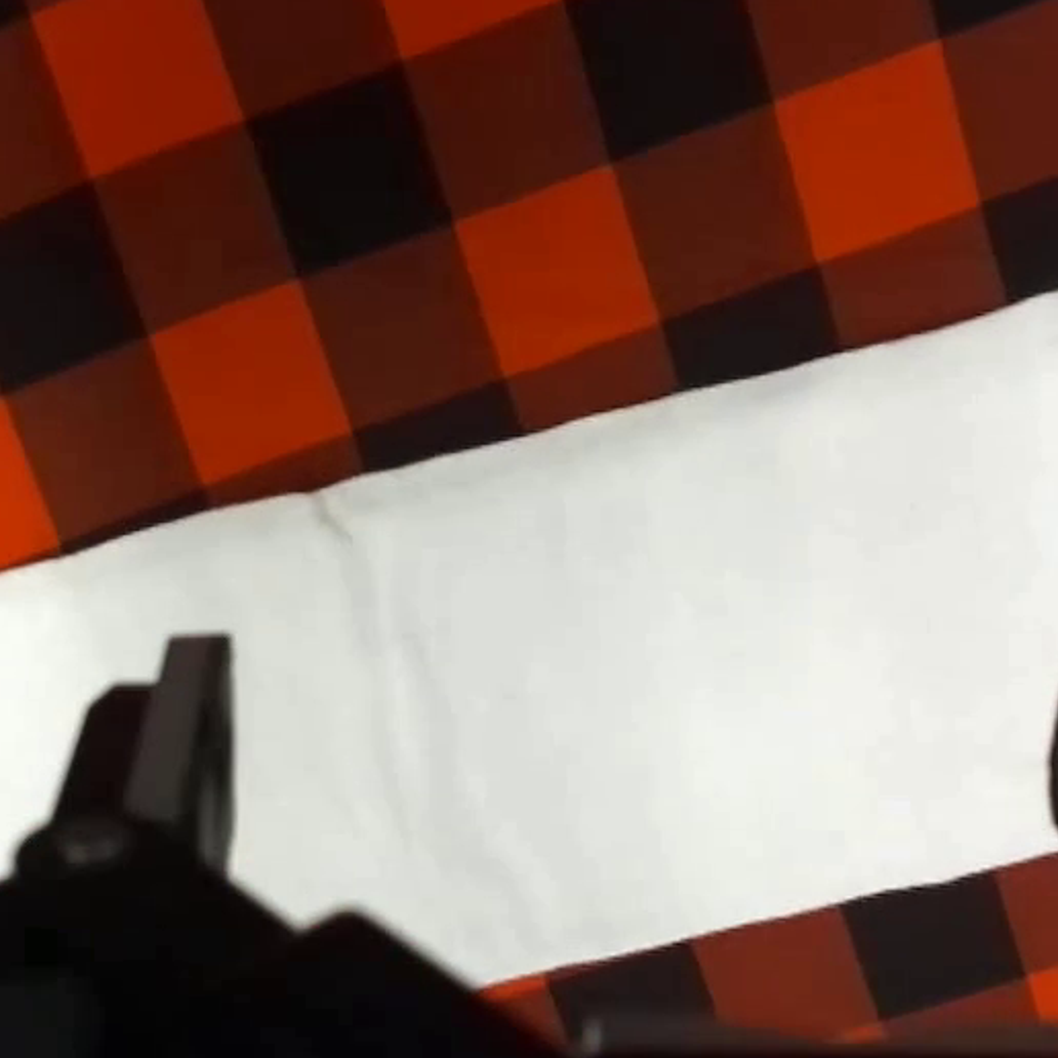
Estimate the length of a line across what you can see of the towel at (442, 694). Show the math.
Real size ≈ 14.1 cm
Edge pixels: (388, 474), (511, 974)
Size in the image = sqrt((511 - 388)^2 + (974 - 474)^2) = 515 px
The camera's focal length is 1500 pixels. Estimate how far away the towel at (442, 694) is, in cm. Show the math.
Depth = focal length * real size / size in the image = 1500 * 14.1 / 515 = 41.1 cm
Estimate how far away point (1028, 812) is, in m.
0.391
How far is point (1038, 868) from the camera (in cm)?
39.5
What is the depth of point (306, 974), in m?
0.095
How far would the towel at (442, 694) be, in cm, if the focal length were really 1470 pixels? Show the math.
Depth = focal length * real size / size in the image = 1470 * 14.1 / 515 = 40.2 cm
